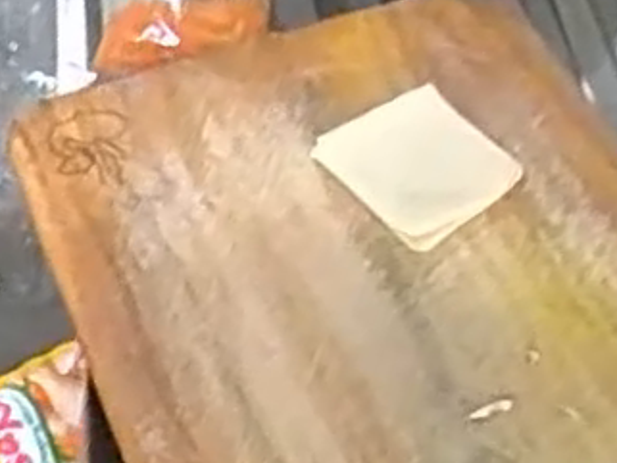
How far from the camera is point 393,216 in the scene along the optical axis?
39.2cm

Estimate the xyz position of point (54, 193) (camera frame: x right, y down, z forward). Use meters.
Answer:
(-0.077, -0.012, 0.397)

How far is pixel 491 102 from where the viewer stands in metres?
0.423

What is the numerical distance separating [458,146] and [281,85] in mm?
62

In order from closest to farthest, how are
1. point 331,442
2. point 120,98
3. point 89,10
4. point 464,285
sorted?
point 331,442 < point 464,285 < point 120,98 < point 89,10

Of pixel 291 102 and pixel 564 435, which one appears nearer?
pixel 564 435

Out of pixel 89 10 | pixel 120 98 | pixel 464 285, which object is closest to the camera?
pixel 464 285

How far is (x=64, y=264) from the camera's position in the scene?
381mm

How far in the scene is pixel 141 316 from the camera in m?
0.367

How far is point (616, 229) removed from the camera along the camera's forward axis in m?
0.392

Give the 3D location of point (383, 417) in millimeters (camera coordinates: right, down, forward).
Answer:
(20, 50, 348)

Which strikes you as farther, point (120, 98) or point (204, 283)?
point (120, 98)

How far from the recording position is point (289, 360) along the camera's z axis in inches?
14.19

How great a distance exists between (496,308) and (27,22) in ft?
1.314

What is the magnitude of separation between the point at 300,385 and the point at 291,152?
8.4 cm

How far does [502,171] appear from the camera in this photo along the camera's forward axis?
401 mm

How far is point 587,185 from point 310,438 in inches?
4.91

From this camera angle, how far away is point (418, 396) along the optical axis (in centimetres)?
35.2

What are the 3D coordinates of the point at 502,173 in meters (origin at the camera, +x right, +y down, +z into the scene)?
(0.059, -0.018, 0.401)

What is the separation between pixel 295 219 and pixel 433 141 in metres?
0.051

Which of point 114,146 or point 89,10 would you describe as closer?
point 114,146

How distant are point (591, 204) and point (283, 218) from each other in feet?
0.307

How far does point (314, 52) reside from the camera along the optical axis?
1.435ft
